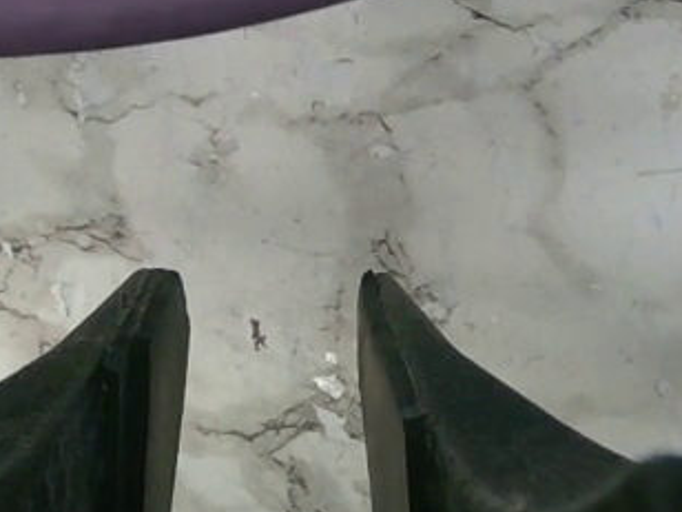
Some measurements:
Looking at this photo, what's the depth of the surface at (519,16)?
Roughly 247 millimetres.
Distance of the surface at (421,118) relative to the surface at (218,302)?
Roughly 82 millimetres.
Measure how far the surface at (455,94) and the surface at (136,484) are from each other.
Roughly 170 millimetres.
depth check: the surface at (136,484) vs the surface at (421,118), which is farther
The surface at (421,118).
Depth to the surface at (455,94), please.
Roughly 255 millimetres.
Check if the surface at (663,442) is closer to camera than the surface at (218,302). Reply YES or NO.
YES.
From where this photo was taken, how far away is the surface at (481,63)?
Roughly 251 millimetres.
